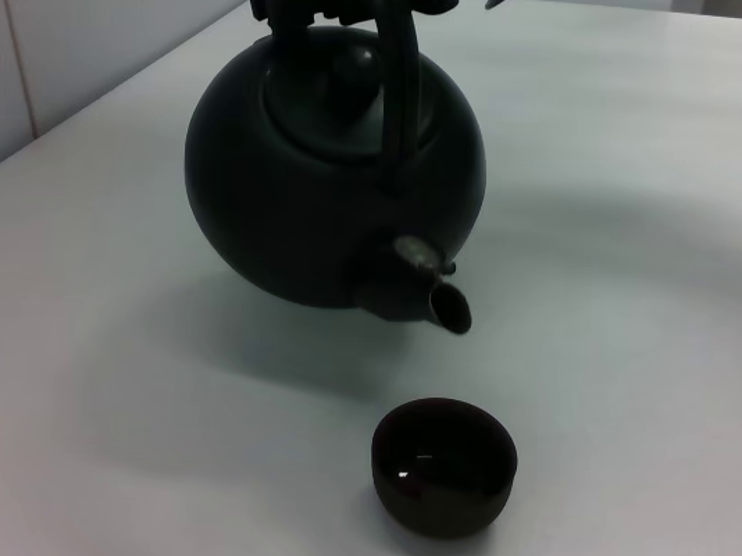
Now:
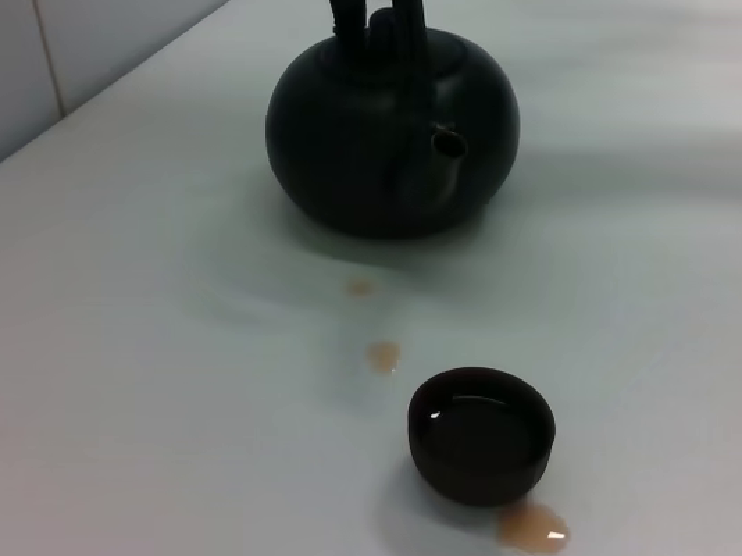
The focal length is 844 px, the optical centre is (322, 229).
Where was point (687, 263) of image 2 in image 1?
[651, 298]
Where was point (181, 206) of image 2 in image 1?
[151, 230]
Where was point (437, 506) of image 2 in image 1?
[398, 539]
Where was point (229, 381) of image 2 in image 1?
[194, 409]
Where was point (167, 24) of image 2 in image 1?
[144, 48]
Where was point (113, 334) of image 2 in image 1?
[77, 359]
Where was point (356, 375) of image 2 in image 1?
[322, 405]
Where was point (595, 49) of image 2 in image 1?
[566, 85]
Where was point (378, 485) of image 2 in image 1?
[341, 517]
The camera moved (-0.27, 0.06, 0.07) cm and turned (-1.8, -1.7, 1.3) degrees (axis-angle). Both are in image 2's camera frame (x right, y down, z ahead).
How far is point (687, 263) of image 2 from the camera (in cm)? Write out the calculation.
Match in image 1: (651, 298)
Lens distortion: small
Corrected for the turn = (651, 298) rotated by (1.8, 1.7, -1.3) degrees = (681, 264)
Shift in x = 681 - 687 = -6 px, too small to triangulate
Depth ≈ 41.9 cm
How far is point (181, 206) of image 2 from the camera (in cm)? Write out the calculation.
Match in image 1: (151, 230)
Lens distortion: small
Corrected for the turn = (151, 230) rotated by (1.8, 1.7, -1.3) degrees = (177, 207)
Shift in x = 177 - 181 = -4 px, too small to triangulate
Depth ≈ 49.2 cm
